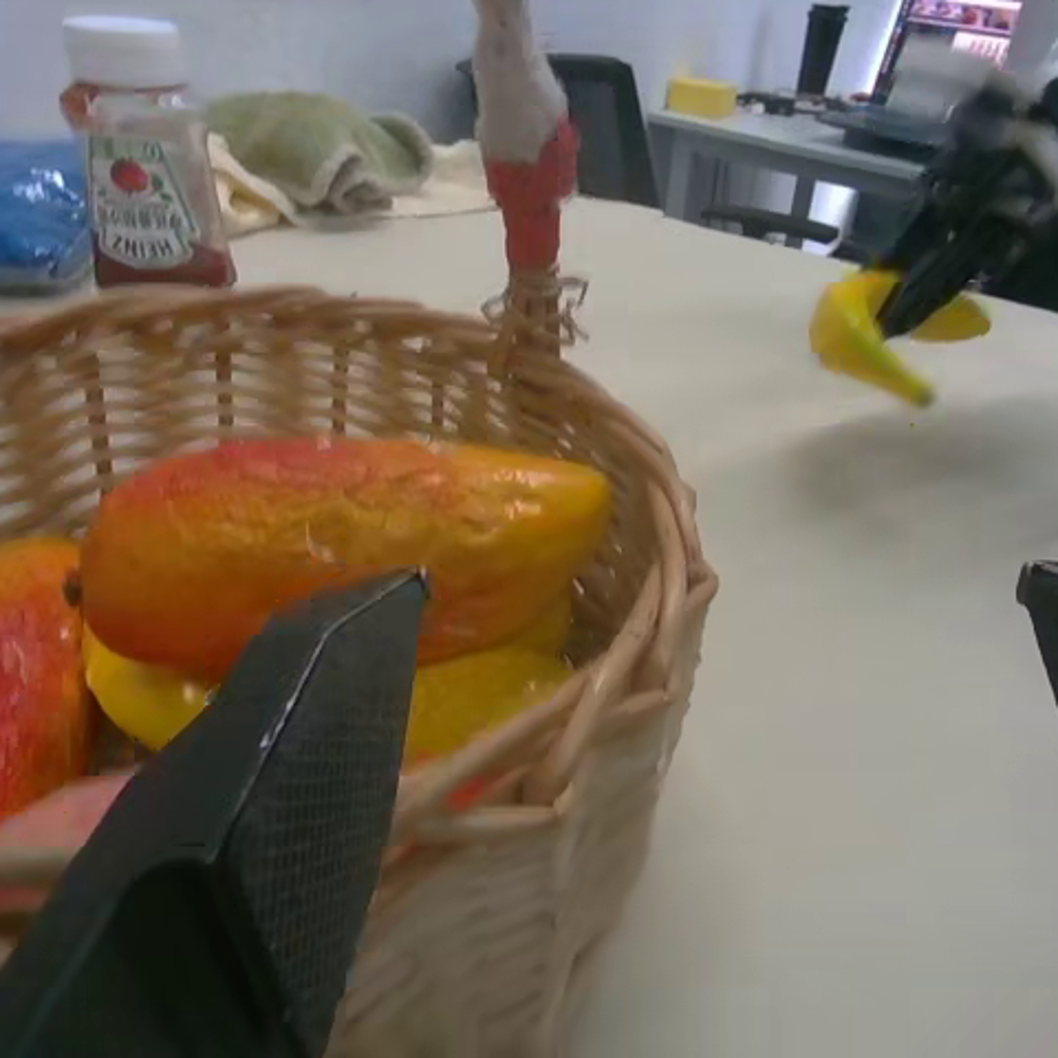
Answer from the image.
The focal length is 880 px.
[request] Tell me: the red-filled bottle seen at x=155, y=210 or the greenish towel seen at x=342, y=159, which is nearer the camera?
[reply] That's the red-filled bottle.
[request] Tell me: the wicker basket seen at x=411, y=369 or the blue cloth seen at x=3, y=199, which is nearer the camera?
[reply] That's the wicker basket.
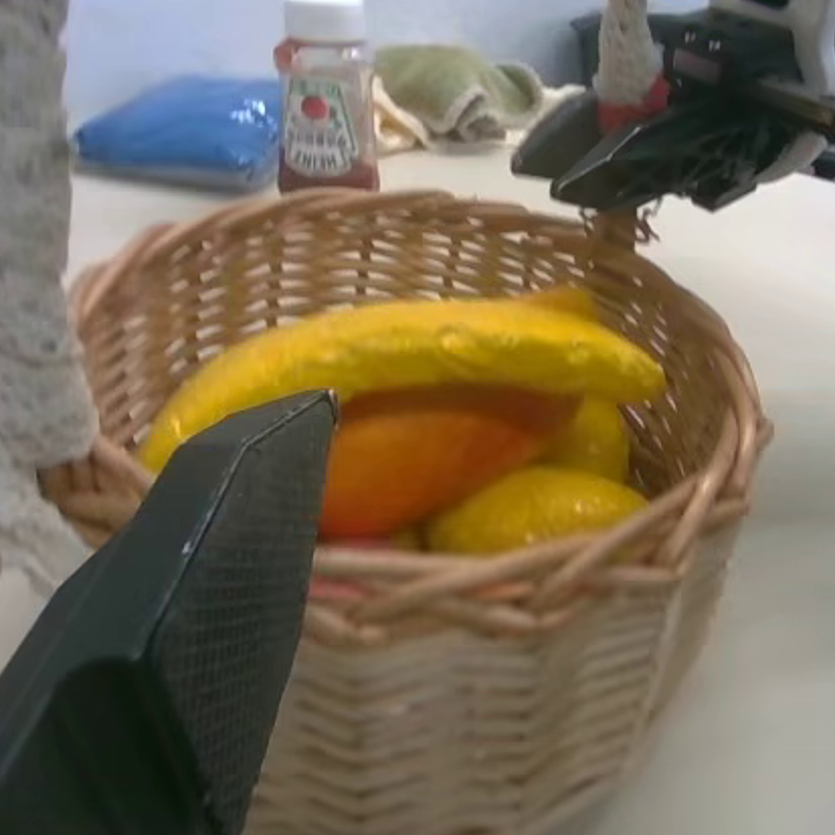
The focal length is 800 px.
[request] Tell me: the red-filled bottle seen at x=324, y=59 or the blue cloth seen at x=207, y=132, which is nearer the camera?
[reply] That's the red-filled bottle.
